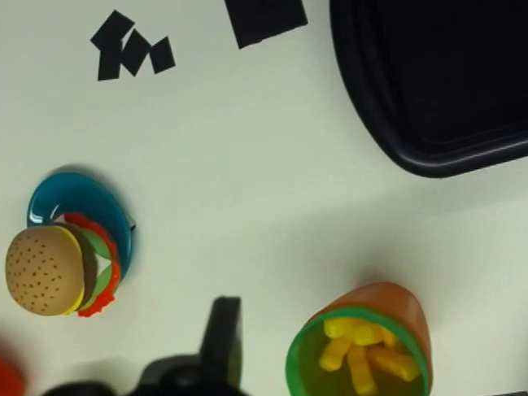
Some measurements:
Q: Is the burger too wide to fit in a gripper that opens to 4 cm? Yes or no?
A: yes
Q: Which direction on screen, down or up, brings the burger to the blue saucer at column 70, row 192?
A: up
